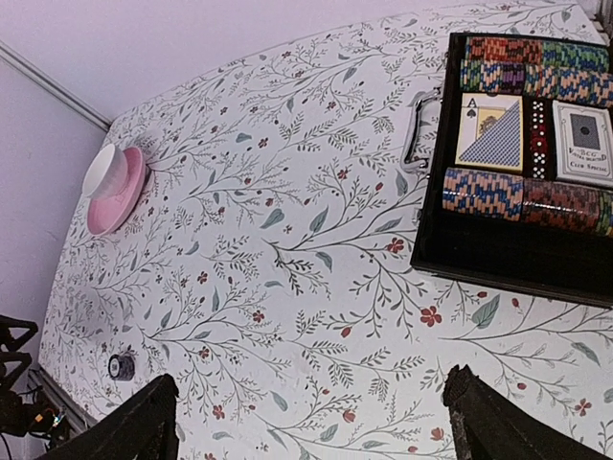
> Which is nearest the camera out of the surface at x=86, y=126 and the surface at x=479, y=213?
The surface at x=479, y=213.
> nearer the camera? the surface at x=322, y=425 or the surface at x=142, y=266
The surface at x=322, y=425.
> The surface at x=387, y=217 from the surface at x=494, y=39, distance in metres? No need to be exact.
Approximately 0.24 meters.
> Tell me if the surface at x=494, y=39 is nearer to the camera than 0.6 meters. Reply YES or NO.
YES.
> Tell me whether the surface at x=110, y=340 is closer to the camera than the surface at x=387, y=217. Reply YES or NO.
NO.
